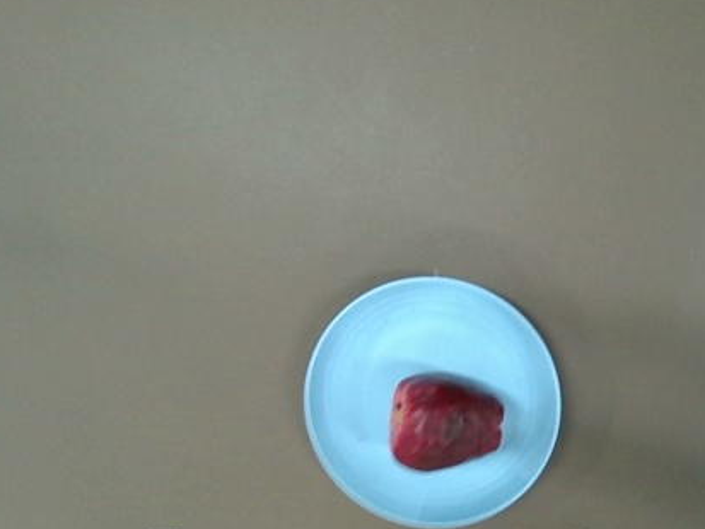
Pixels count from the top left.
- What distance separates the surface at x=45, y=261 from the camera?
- 60.2 cm.
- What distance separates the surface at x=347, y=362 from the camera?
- 53.1 cm.
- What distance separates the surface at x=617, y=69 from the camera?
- 48.1 cm.
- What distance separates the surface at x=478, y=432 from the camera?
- 46.2 cm.
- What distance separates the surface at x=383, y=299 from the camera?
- 51.7 cm.
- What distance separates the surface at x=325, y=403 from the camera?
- 53.3 cm.
